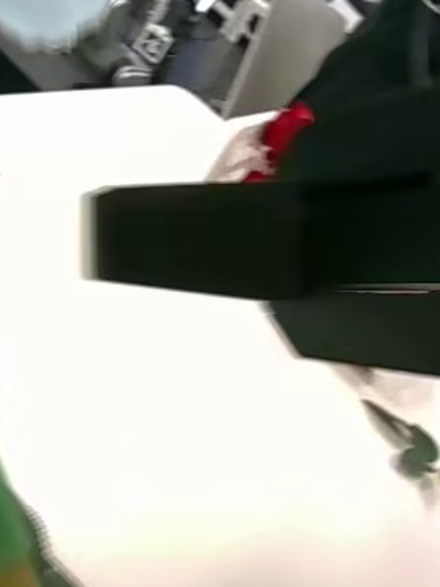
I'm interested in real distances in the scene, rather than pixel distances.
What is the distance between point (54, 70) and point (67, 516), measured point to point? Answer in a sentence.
I get 226.0 centimeters.
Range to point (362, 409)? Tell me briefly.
Approximately 65.0 centimeters.
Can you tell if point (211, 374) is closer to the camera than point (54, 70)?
Yes.
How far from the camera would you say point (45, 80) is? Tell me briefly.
About 218.1 centimeters.
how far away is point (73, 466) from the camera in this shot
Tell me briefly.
36.7 centimeters from the camera.
